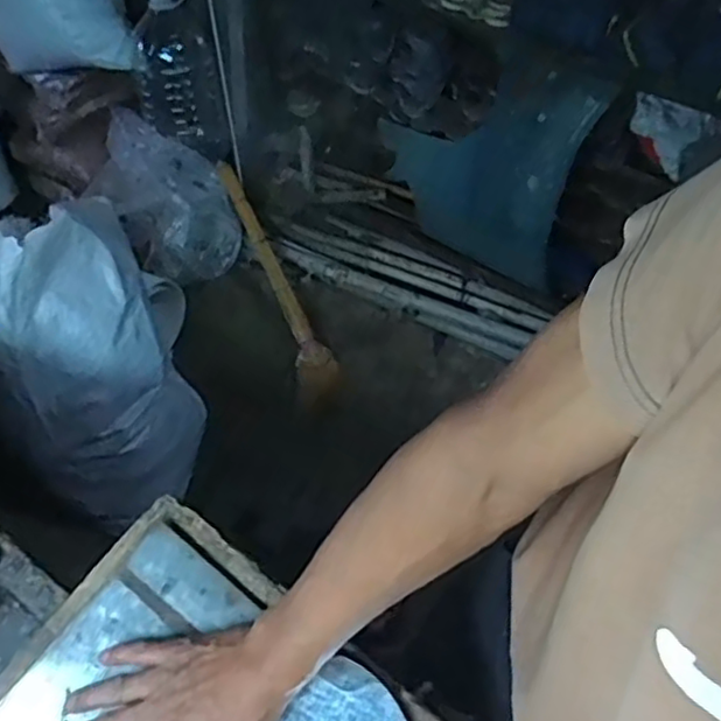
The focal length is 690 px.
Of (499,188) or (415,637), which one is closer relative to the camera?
(415,637)

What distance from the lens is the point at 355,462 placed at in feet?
5.321

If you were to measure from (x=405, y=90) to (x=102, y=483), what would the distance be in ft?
3.487

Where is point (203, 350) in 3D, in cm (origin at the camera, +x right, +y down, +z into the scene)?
(-40.7, -3.8, 188.1)

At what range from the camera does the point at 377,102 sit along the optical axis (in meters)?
1.621

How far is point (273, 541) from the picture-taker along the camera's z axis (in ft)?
5.255

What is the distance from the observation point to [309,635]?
488 mm

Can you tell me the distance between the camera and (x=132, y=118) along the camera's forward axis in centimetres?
170.9

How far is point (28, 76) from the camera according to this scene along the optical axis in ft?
5.615

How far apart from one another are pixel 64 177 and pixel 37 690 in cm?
157.9

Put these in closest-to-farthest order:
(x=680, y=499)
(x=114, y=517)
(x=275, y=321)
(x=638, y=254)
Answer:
(x=680, y=499) → (x=638, y=254) → (x=114, y=517) → (x=275, y=321)

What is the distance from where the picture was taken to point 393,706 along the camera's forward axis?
54.0 centimetres

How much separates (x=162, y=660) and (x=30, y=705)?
4.39 inches

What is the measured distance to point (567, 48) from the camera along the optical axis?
4.109 feet

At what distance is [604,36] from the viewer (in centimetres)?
118.0

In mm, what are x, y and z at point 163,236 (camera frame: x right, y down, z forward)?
(-458, -302, 1654)

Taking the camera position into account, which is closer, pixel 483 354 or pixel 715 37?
pixel 715 37

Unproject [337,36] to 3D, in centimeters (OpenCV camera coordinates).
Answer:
(-5.0, -74.9, 152.5)

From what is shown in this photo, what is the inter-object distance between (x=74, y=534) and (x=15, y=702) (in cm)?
101.8

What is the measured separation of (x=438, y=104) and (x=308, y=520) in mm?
977

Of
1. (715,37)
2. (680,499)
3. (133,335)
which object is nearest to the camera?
(680,499)

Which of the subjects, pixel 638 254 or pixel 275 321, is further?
pixel 275 321

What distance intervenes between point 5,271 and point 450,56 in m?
0.938
